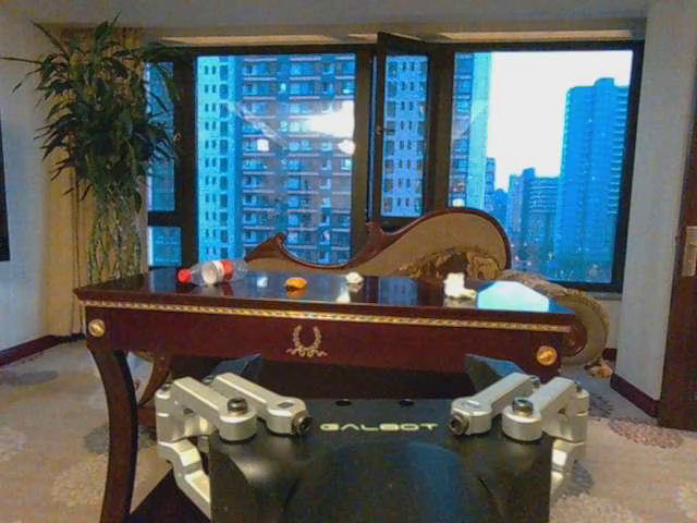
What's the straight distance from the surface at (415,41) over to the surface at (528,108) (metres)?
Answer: The straight-line distance between the surface at (415,41) and the surface at (528,108) is 0.77m.
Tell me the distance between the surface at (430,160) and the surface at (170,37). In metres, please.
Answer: distance from the surface at (430,160) to the surface at (170,37) is roughly 1.70m
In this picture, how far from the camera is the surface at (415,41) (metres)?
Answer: The range from the camera to the surface at (415,41) is 2.43m.
